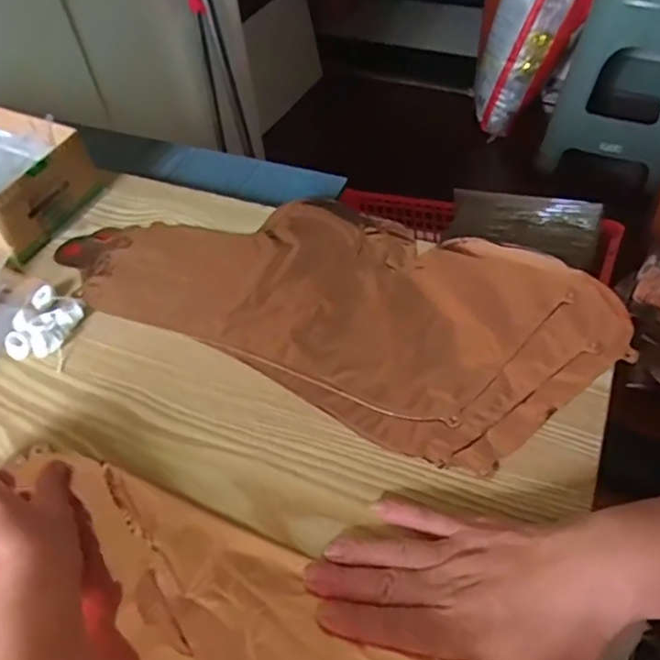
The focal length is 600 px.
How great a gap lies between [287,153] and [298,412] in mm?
1913

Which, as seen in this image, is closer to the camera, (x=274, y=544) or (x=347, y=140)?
(x=274, y=544)

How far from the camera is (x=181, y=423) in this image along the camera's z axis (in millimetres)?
436

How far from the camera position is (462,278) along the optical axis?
0.512 metres

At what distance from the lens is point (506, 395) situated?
430 mm

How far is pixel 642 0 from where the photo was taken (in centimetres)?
160.3

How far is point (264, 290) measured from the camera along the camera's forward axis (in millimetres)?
518

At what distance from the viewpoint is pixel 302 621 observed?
34.3 cm

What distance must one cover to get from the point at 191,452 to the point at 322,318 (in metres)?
0.146

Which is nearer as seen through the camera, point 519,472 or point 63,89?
point 519,472

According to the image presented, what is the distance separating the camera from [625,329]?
45.9cm

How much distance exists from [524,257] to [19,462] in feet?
1.446

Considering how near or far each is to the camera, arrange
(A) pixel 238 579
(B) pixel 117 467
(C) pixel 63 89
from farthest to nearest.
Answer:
(C) pixel 63 89 > (B) pixel 117 467 > (A) pixel 238 579

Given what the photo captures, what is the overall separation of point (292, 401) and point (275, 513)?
87 mm

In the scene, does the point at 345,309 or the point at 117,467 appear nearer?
the point at 117,467

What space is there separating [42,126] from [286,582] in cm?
49.3

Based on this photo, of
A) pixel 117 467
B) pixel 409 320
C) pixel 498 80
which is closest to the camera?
pixel 117 467

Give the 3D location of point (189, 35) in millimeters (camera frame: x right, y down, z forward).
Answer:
(-277, -581, 1169)

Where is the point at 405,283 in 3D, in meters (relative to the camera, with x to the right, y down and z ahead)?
(0.062, -0.038, 0.488)

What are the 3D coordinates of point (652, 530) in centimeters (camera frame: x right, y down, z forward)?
(16.3, 10.1, 30.1)

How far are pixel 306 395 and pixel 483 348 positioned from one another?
0.139 meters

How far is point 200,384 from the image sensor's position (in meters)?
0.458

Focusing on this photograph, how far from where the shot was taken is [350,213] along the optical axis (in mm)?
576
